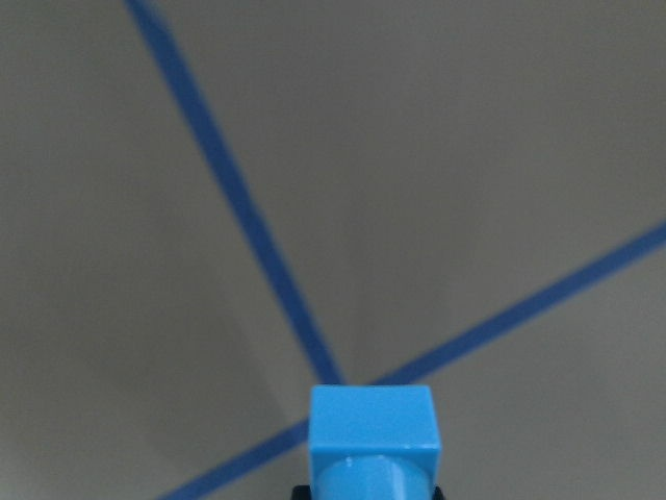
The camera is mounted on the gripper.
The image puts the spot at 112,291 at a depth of 19.0 cm.
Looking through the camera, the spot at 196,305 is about 19.5 cm away.
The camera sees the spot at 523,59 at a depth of 19.1 cm.
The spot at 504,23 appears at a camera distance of 18.7 cm.
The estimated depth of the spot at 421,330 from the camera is 20.8 cm.
